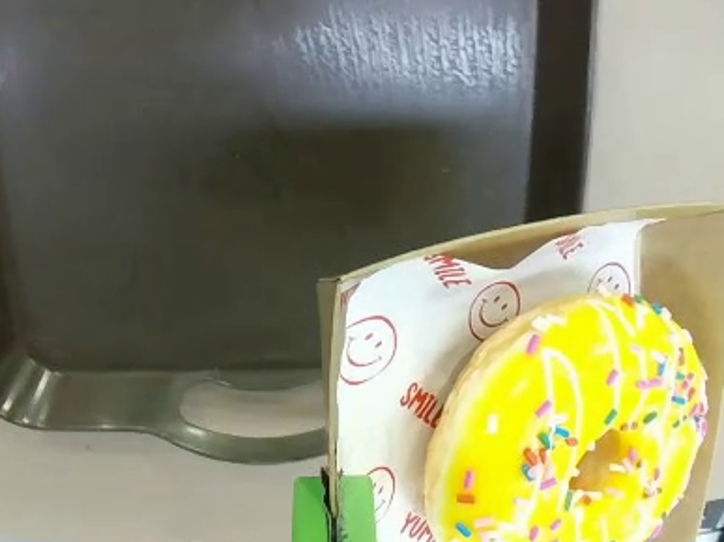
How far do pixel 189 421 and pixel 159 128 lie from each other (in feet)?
0.461

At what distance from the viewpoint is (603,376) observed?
173mm

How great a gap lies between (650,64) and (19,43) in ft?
0.957

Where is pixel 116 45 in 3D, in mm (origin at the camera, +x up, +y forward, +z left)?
(98, 269, 105)

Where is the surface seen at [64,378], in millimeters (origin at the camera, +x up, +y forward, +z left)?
(-53, 319, 151)

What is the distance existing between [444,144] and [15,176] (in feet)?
0.646

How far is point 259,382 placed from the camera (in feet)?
1.080

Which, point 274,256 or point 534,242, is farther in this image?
point 274,256

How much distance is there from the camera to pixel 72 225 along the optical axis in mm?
294

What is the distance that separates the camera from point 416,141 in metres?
0.296

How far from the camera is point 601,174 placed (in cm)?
31.4

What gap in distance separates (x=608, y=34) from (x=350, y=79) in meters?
0.124

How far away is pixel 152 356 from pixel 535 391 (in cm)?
21.6

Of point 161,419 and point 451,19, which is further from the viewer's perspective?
point 161,419

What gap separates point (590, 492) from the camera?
0.622 feet

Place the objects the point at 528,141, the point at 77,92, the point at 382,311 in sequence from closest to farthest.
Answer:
the point at 382,311 → the point at 77,92 → the point at 528,141

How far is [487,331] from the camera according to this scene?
17.7 cm

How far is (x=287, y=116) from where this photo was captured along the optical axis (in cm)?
28.7

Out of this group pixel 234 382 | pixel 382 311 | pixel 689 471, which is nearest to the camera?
pixel 382 311

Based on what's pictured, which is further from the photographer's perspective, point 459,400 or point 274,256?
point 274,256

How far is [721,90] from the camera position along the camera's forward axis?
305 millimetres

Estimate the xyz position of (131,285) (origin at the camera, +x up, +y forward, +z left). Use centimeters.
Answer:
(-0.6, 30.7, 10.8)

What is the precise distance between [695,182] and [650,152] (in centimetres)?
3.3
